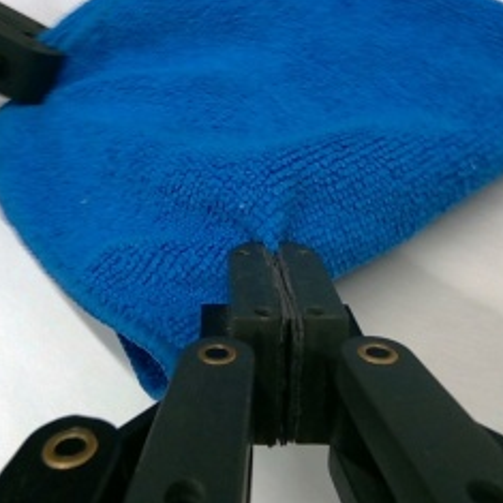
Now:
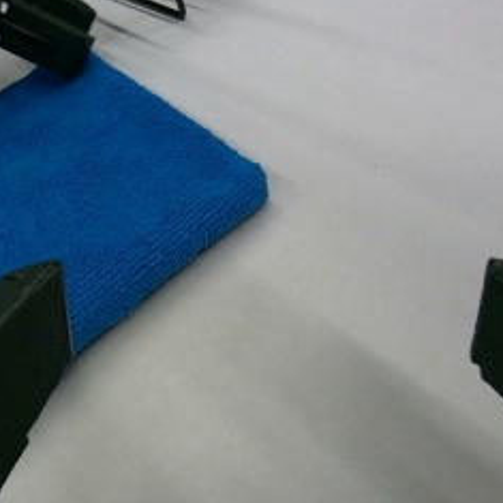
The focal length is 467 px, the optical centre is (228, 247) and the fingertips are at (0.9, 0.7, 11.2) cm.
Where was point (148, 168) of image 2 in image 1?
[421, 59]
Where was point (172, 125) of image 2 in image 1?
out of view
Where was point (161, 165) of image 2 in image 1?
[442, 56]
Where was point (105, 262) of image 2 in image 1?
[404, 159]
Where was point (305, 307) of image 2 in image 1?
out of view
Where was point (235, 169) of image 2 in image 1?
out of view
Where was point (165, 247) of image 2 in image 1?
[484, 154]
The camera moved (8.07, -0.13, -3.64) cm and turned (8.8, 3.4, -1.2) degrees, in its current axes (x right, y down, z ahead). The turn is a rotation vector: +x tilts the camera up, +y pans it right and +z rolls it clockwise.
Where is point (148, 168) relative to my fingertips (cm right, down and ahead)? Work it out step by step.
Match in image 1: (421, 59)
Lens distortion: small
Without the rotation = (421, 59) rotated by (-8.8, -3.4, 1.2) degrees = (384, 145)
Disparity in x = 384 - 148 = 236 px
Pixels from centre = 384 - 228 = 156 px
Depth = (focal length * move right - pixels from centre * move ahead) / disparity = (467 * 8.07 - 156 * (-3.64)) / 236 = (3768.69 - (-567.84)) / 236 = 4336.53 / 236 = 18.4 cm
Right of the camera = (x - centre x) * depth / focal length = (148 - 228) * 18.4 / 467 = -3.2 cm
Down from the camera = (y - centre y) * depth / focal length = (168 - 247) * 18.4 / 467 = -3.1 cm
From the fingertips = (right, down, depth) - fingertips = (-3.2, -3.1, 18.4) - (0.9, 0.7, 11.2) = (-4.1, -3.8, 7.2) cm
Between the fingers? no
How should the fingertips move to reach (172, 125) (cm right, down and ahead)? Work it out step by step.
Match in image 1: out of view, so can't triangulate
Depth: about 20.1 cm
Right of the camera = (x - centre x) * depth / focal length = (172 - 228) * 20.1 / 467 = -2.4 cm
Down from the camera = (y - centre y) * depth / focal length = (125 - 247) * 20.1 / 467 = -5.3 cm
From the fingertips = (right, down, depth) - fingertips = (-2.4, -5.3, 20.1) - (0.9, 0.7, 11.2) = (-3.3, -6.0, 8.9) cm
Between the fingers? no
